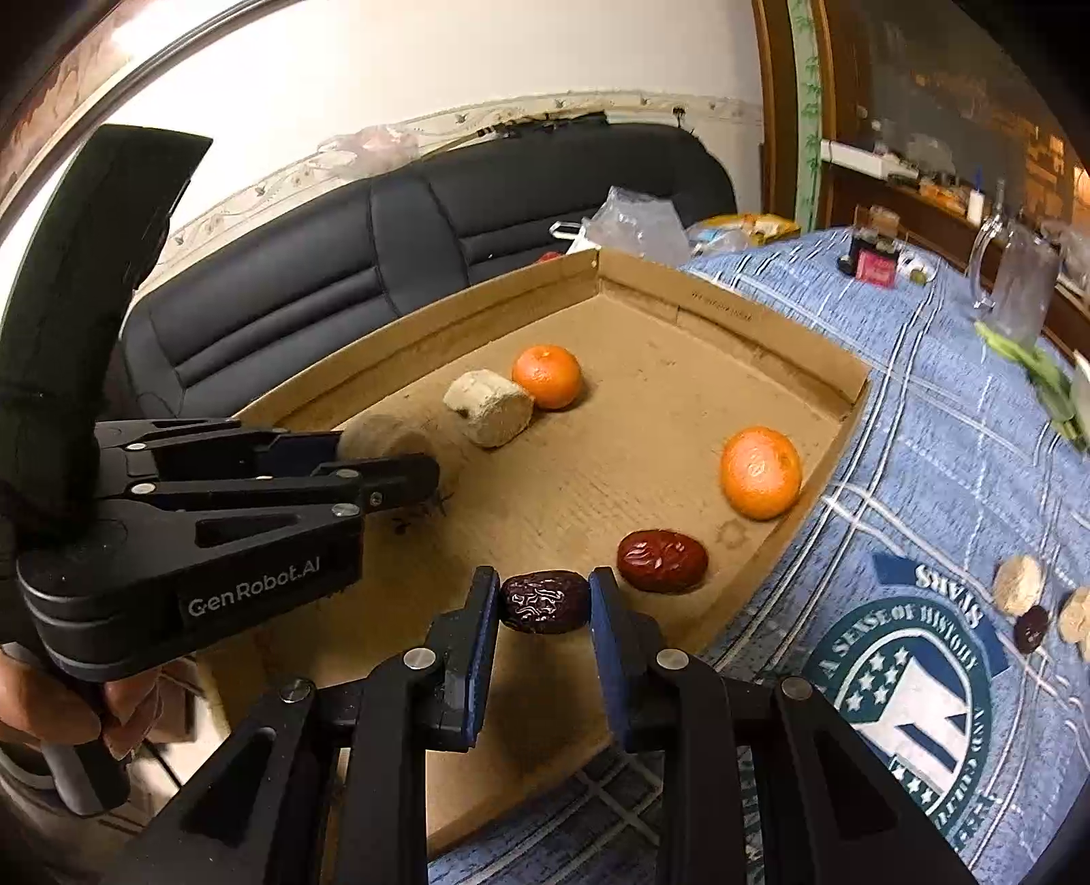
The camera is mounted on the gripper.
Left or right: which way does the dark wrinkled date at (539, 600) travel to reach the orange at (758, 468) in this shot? right
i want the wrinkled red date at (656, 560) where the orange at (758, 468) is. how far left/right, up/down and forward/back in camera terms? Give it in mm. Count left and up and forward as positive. [-43, 30, 8]
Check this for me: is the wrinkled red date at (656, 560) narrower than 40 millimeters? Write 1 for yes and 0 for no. 1
